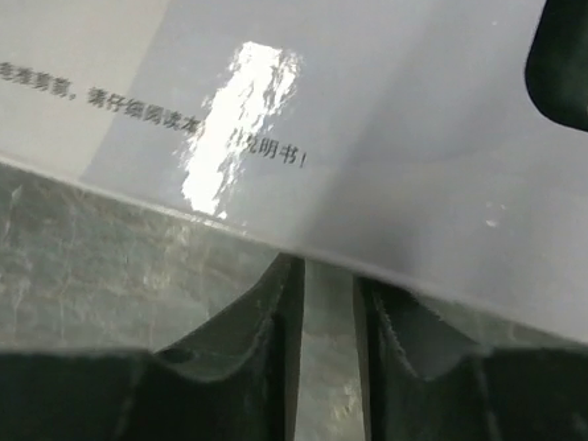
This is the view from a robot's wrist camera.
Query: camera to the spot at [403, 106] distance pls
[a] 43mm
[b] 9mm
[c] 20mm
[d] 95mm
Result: [d]
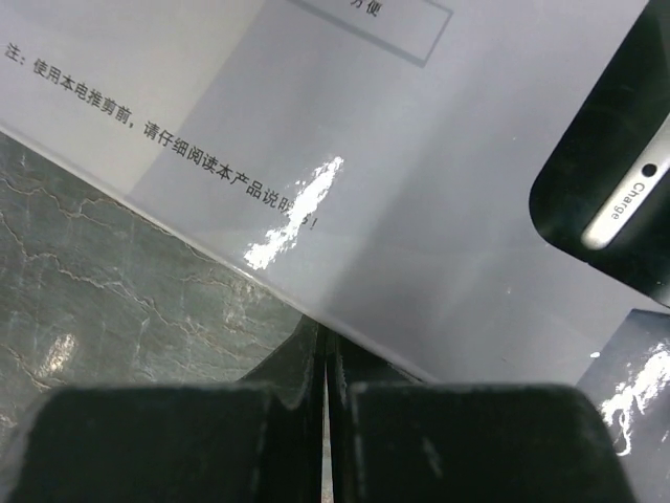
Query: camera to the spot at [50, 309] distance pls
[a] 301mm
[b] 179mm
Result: [b]
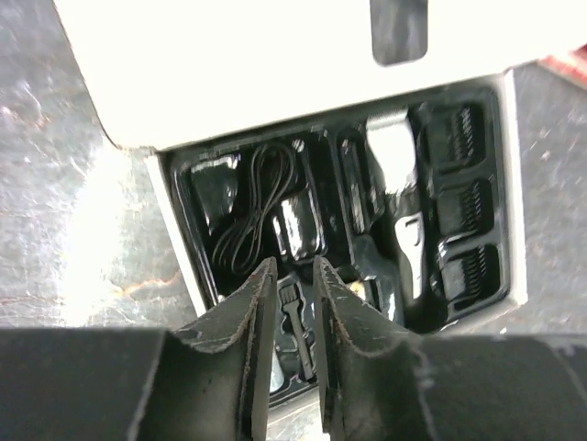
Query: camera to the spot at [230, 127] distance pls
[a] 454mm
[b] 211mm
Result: [b]
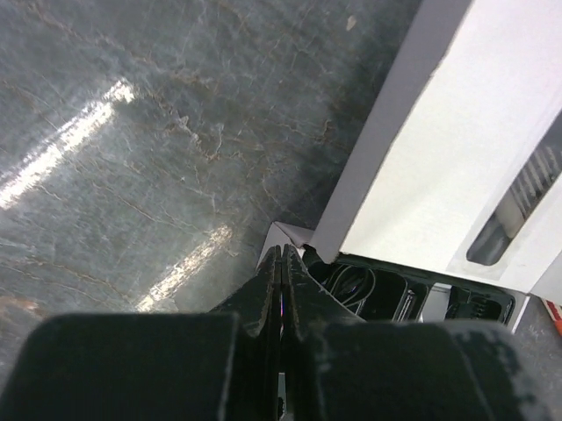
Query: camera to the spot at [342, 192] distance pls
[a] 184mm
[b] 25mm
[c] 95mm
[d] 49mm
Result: [a]
